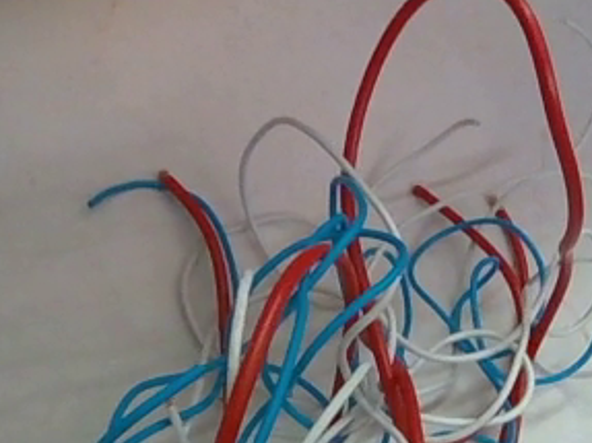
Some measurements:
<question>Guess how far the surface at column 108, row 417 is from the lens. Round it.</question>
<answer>8 in.</answer>
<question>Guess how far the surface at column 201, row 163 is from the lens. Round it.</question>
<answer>9 in.</answer>
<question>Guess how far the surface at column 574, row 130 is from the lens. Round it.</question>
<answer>12 in.</answer>
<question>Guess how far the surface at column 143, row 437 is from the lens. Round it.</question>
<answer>8 in.</answer>
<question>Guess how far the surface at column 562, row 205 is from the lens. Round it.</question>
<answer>11 in.</answer>
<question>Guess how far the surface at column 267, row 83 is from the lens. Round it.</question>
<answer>10 in.</answer>
